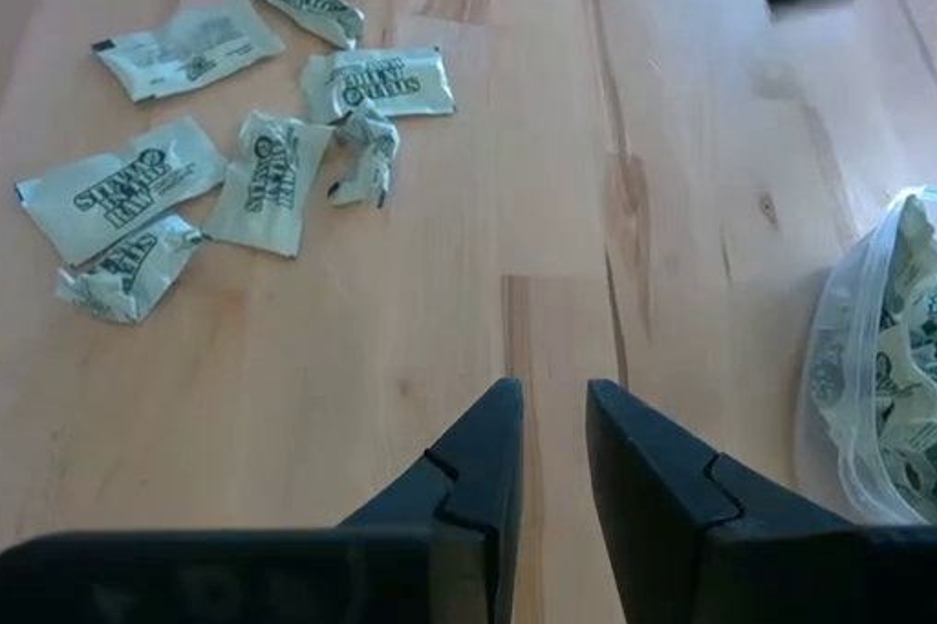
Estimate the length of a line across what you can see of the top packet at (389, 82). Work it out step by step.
Physical size ≈ 5.8 cm
Edges: (304, 88), (447, 79)
Size in the image = √((447 − 304)² + (88 − 79)²) = 143 px
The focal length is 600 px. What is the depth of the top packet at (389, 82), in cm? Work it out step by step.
Distance from the camera = focal length × physical size ÷ size in the image = 600 × 5.8 ÷ 143 = 24.3 cm
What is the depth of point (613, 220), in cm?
24.9
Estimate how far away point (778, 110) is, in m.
0.30
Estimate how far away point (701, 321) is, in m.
0.24
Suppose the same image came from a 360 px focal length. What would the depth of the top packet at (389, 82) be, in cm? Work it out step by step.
Distance from the camera = focal length × physical size ÷ size in the image = 360 × 5.8 ÷ 143 = 14.6 cm
